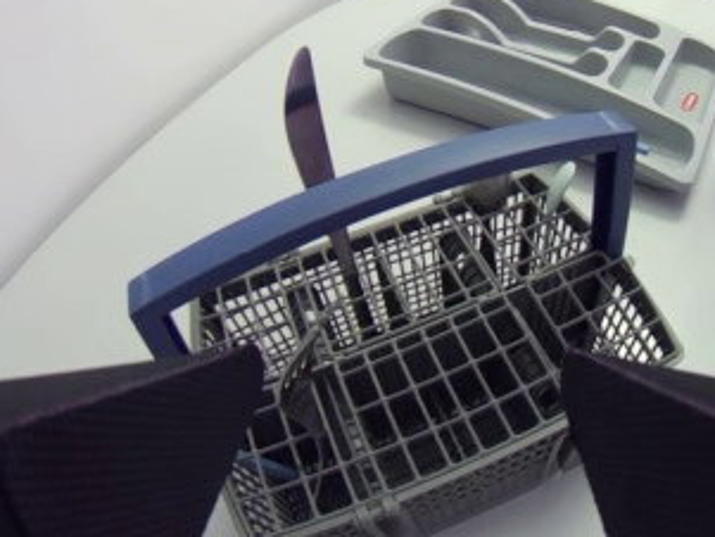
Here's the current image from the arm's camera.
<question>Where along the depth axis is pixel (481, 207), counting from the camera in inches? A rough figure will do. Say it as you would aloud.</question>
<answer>twelve inches</answer>
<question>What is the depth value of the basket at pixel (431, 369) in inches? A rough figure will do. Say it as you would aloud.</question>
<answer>ten inches</answer>
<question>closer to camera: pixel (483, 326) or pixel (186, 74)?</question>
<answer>pixel (483, 326)</answer>
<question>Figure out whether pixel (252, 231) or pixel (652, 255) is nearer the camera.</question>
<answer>pixel (252, 231)</answer>
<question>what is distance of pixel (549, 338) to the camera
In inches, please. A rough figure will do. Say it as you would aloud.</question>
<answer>ten inches</answer>
